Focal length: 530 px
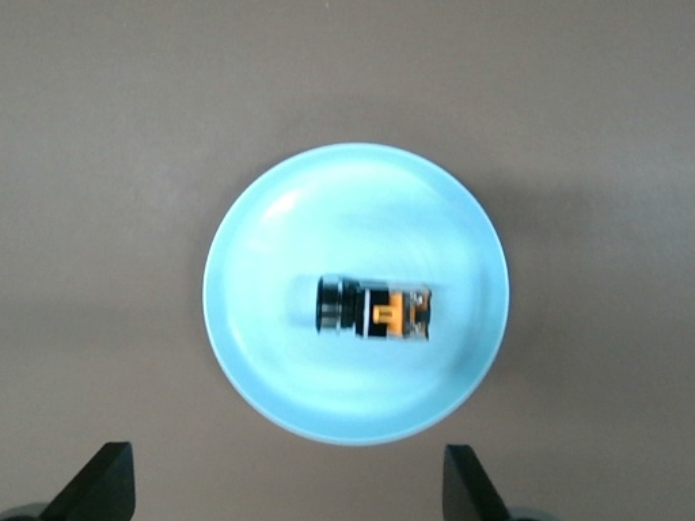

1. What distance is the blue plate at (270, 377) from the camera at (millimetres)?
335 mm
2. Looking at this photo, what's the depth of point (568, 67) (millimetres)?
324 mm
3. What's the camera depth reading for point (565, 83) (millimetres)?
325 mm
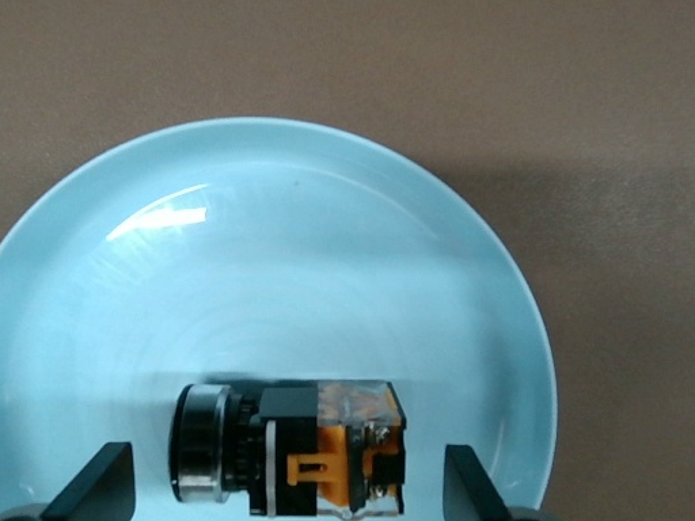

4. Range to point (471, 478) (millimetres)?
131 mm
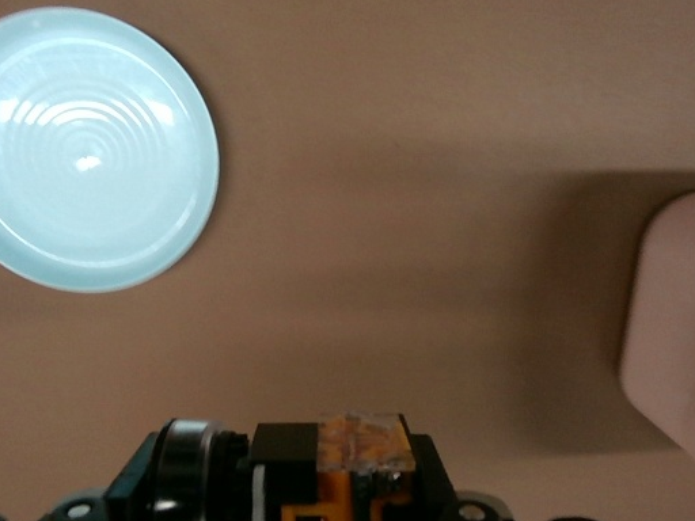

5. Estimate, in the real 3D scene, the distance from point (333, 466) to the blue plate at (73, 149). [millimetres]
321 mm
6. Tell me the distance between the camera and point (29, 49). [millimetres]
335 mm
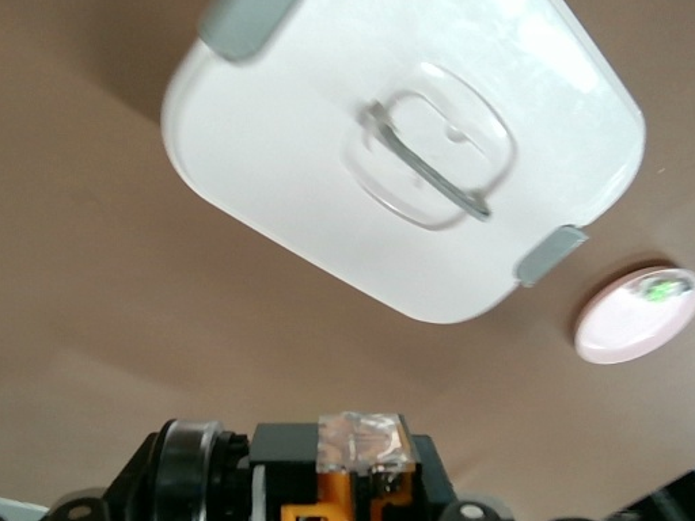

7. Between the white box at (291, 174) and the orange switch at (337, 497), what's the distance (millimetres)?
260 mm
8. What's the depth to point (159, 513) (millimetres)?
122 mm
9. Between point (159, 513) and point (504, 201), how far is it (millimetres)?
347 mm
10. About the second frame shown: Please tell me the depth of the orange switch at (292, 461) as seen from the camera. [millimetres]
143 mm
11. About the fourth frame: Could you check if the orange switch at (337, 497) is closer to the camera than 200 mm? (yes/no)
yes
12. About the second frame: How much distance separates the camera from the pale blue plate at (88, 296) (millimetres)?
163 mm
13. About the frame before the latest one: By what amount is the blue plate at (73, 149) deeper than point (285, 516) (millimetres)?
234 mm
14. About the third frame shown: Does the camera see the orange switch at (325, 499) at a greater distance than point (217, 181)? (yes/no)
no
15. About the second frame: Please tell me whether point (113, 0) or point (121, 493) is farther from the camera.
point (113, 0)
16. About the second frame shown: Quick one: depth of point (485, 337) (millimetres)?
170 mm
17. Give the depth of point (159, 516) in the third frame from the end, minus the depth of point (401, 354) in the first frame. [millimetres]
-165 mm
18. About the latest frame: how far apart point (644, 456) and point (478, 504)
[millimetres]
1214 mm
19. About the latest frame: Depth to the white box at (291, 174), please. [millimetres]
354 mm
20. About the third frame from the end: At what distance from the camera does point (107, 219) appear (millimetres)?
159 mm
